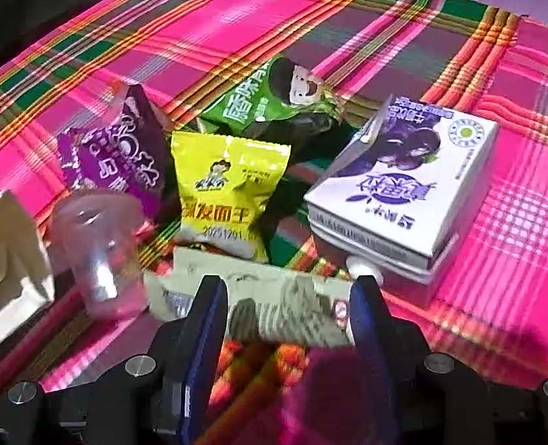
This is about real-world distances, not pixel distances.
Input: How long would a straight line from the spot at (231, 401) to the spot at (279, 285) be?
Output: distance from the spot at (231, 401) to the spot at (279, 285) is roughly 46 millimetres
Input: How long would a straight line from the crumpled greenish wrapper at pixel (282, 312) to the spot at (129, 42) be?
Output: distance from the crumpled greenish wrapper at pixel (282, 312) to the spot at (129, 42) is roughly 315 millimetres
Input: How long would a straight line from the spot at (325, 164) to the spot at (181, 87) be?
Output: distance from the spot at (325, 164) to the spot at (181, 87) is roughly 129 millimetres
Input: How long would a straight line from the spot at (133, 177) to the spot at (153, 31) be?
Output: distance from the spot at (133, 177) to the spot at (153, 31) is roughly 235 millimetres
Input: So how much further back is the spot at (325, 164) than the crumpled greenish wrapper at pixel (282, 312), then?
Output: Relative to the crumpled greenish wrapper at pixel (282, 312), the spot at (325, 164) is further back by 60 millimetres.
Input: Check which of the spot at (129, 42) and the spot at (133, 177) is farther from the camera.
Output: Given the spot at (129, 42) and the spot at (133, 177), the farther one from the lens is the spot at (129, 42).
Input: The spot at (231, 401) is less than 100 millimetres from camera, true?
Output: no
